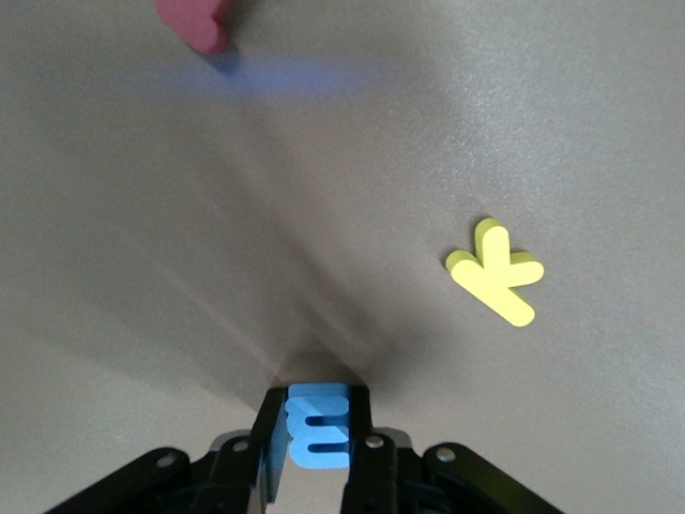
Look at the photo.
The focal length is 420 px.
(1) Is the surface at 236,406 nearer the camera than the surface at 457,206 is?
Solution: nope
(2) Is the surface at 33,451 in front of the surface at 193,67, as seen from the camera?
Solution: nope
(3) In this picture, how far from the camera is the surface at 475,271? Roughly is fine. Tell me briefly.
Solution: It's about 5 inches away.
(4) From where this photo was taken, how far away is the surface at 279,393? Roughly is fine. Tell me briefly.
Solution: Close to 6 inches.
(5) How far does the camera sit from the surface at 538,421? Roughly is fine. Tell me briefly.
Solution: 6 inches or so.
